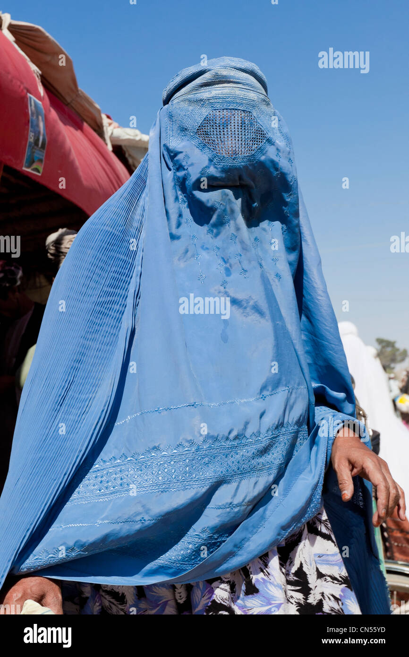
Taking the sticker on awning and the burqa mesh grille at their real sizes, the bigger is the sticker on awning.
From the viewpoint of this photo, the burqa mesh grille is 157 cm away.
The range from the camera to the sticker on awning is 242 cm.
